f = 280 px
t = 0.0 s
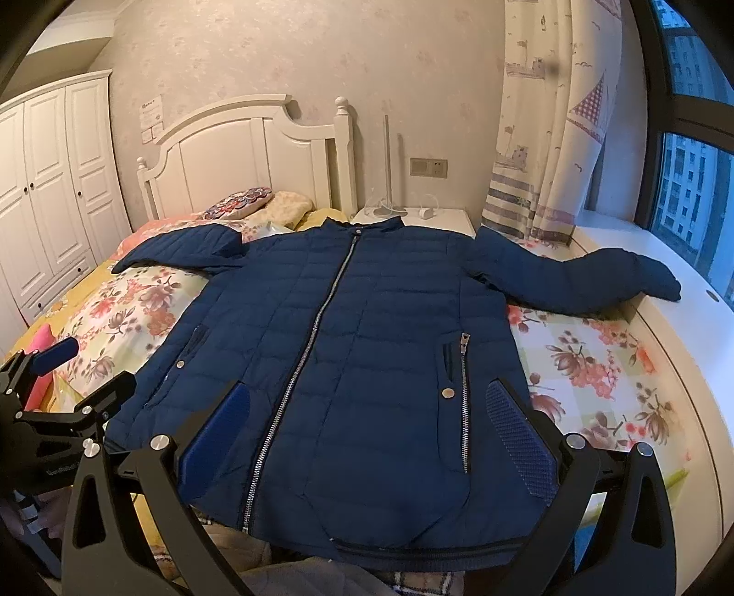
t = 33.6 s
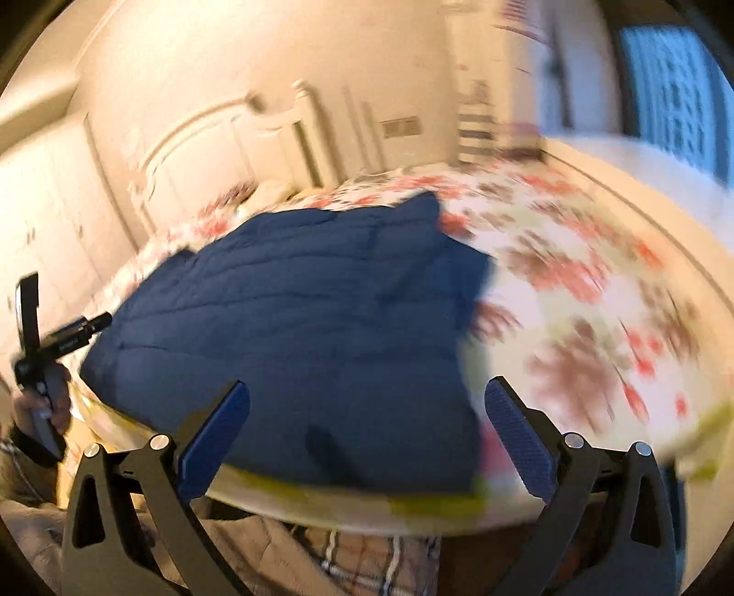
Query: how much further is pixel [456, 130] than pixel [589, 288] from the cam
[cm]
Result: 87.6
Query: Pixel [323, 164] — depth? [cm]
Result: 123.4
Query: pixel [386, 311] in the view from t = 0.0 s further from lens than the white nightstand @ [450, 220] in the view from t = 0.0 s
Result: no
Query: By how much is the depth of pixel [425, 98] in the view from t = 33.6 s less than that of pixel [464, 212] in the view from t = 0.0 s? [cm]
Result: 24.1
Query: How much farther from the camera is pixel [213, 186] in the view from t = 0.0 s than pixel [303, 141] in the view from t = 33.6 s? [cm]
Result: 20.5
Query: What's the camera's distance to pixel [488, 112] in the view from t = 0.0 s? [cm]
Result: 98.2
